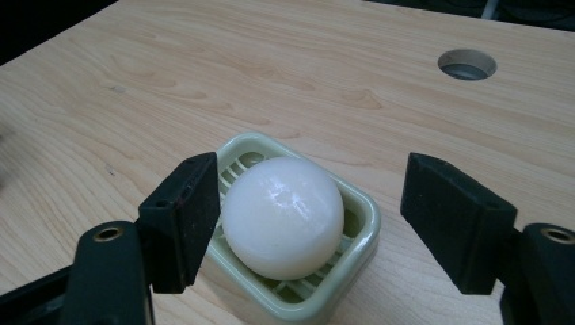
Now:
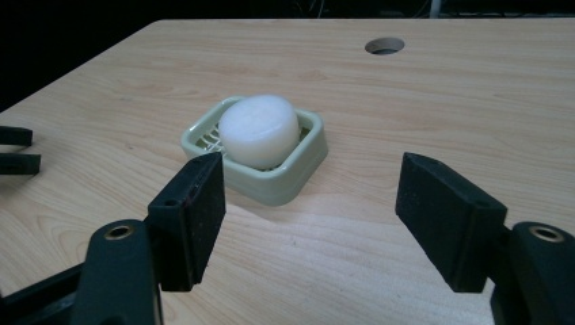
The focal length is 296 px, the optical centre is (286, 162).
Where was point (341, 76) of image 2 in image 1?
[402, 107]
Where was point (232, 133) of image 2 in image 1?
[241, 234]
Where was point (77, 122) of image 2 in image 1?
[56, 115]
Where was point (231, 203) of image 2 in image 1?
[230, 313]
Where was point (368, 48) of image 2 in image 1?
[440, 61]
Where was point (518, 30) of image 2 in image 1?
out of view
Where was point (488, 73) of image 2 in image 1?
out of view
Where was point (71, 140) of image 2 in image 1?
[43, 142]
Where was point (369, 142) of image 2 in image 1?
hidden
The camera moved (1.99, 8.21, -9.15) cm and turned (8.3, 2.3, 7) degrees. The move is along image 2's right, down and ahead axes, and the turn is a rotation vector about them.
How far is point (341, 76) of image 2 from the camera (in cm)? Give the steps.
In image 1: (402, 107)
Lens distortion: small
Corrected for the turn = (402, 107) rotated by (-8.3, -2.3, -7) degrees = (382, 138)
Disparity in y = 138 - 76 = 62 px
Pixels from centre = 138 - 162 = -24 px
Depth = (focal length · move down - pixels from centre · move ahead) / disparity = (296 · 8.21 - (-24) · (-9.15)) / 62 = (2430.16 - 219.6) / 62 = 2210.56 / 62 = 35.7 cm
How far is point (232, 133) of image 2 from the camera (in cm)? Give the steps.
In image 1: (241, 234)
Lens distortion: small
Corrected for the turn = (241, 234) rotated by (-8.3, -2.3, -7) degrees = (239, 288)
Disparity in y = 288 - 133 = 155 px
Pixels from centre = 288 - 162 = 126 px
Depth = (focal length · move down - pixels from centre · move ahead) / disparity = (296 · 8.21 - 126 · (-9.15)) / 155 = (2430.16 - (-1152.9)) / 155 = 3583.06 / 155 = 23.1 cm
